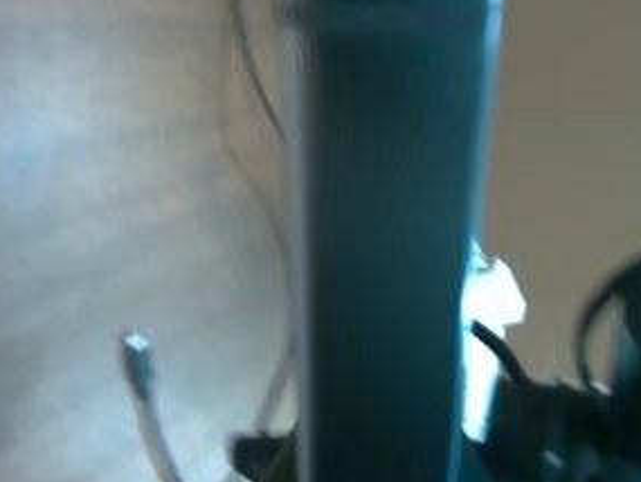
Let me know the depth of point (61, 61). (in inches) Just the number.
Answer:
14.6
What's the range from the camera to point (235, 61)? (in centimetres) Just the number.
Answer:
49.6
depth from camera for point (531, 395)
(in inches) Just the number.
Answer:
12.1
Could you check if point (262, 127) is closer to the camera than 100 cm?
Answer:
Yes
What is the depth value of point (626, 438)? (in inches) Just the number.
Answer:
10.7
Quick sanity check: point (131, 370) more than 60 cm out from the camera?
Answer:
No
